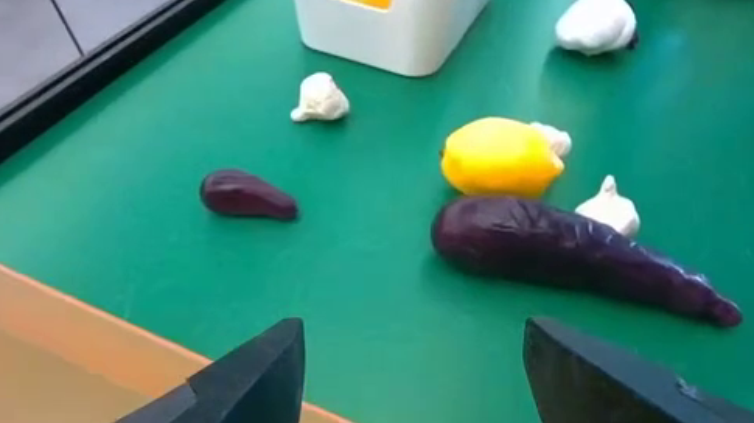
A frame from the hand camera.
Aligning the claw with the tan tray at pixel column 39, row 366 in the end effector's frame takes 17.2 centimeters left and 7.7 centimeters down.
